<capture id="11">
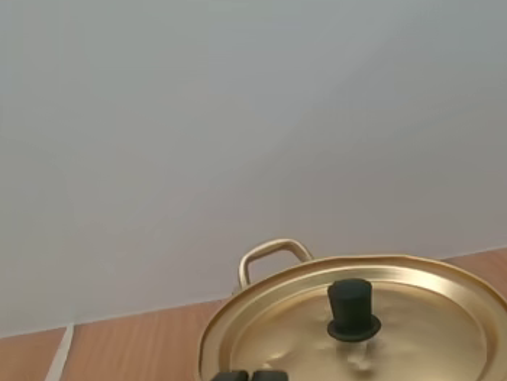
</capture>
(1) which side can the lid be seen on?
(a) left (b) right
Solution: (b) right
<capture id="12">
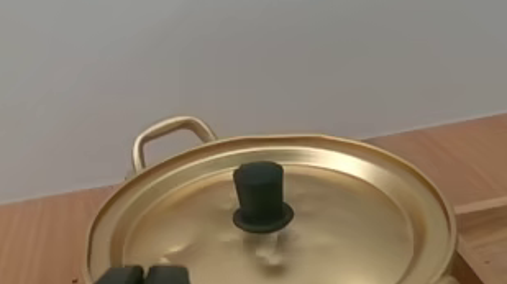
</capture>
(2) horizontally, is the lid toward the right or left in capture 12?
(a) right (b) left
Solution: (a) right
